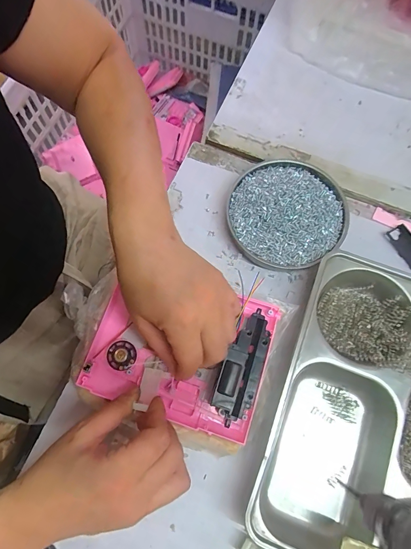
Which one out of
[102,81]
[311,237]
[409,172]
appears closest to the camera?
[102,81]

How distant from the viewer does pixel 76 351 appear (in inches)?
11.83

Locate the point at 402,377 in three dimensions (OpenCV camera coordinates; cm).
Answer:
(18.5, 9.8, 30.4)

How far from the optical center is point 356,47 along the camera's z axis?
0.453 metres

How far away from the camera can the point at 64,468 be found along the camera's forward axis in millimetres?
212

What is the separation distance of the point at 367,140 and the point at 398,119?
5.0 cm

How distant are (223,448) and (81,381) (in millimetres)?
143

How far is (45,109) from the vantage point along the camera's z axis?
0.602 m

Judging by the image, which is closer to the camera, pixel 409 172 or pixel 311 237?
pixel 311 237

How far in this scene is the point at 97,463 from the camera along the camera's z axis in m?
0.208

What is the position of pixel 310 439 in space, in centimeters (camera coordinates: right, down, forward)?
(10.5, 16.7, 31.8)

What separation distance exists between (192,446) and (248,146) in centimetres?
35.5

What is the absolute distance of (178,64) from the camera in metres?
1.182

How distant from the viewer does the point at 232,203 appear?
377 mm

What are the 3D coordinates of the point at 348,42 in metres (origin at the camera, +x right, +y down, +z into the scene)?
(0.190, -0.310, 0.456)

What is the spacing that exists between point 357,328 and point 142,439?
23.8cm

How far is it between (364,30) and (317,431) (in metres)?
0.508

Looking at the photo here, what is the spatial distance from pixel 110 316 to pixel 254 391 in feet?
0.523

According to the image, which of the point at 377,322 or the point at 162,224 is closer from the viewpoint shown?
the point at 162,224

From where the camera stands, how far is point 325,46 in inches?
18.46

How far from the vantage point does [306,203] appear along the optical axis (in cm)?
38.0

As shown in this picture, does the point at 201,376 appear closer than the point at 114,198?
No

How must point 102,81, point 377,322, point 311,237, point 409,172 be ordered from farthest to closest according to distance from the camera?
point 409,172
point 311,237
point 377,322
point 102,81
